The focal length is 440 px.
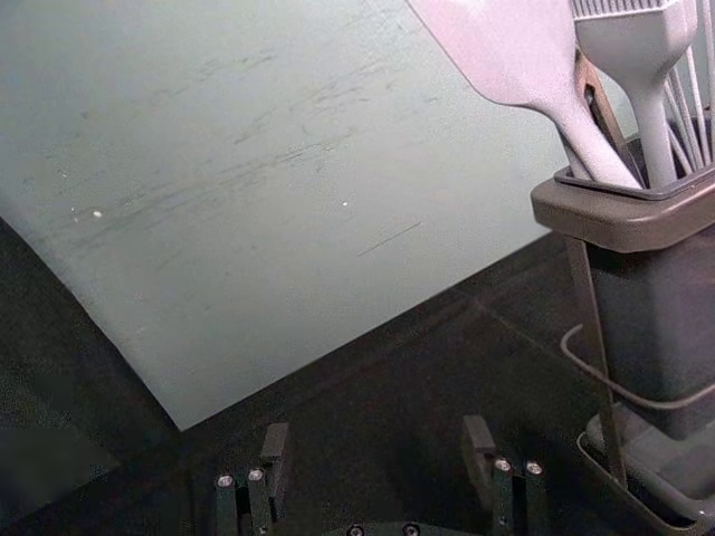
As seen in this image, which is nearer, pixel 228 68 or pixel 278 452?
pixel 278 452

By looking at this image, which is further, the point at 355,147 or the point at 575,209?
the point at 355,147

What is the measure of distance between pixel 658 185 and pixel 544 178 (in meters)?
0.712

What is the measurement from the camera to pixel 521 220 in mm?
823

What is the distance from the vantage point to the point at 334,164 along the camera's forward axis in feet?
2.199

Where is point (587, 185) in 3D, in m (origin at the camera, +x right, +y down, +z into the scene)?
(0.082, -0.027, 0.157)

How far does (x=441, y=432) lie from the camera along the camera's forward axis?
29.4cm

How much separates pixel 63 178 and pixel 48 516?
0.392 metres

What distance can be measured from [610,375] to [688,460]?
2.93 inches

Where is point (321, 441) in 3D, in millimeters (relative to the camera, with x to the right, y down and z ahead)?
(-28, 133, 323)

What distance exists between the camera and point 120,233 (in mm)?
598

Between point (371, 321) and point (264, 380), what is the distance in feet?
0.679

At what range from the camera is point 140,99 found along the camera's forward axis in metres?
0.561

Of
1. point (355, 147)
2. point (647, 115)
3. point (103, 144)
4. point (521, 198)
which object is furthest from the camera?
point (521, 198)

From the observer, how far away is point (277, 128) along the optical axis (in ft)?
2.058

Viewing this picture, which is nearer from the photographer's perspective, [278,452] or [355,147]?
[278,452]

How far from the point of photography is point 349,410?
34.1cm

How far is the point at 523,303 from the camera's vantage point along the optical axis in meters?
0.381

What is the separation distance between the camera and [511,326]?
36.1 cm

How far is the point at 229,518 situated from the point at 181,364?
23.21 inches

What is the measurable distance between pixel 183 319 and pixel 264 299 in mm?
122

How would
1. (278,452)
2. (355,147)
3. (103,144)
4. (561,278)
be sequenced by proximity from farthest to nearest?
(355,147), (103,144), (561,278), (278,452)

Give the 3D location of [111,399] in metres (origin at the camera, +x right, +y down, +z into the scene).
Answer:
(-0.336, 0.187, 0.591)
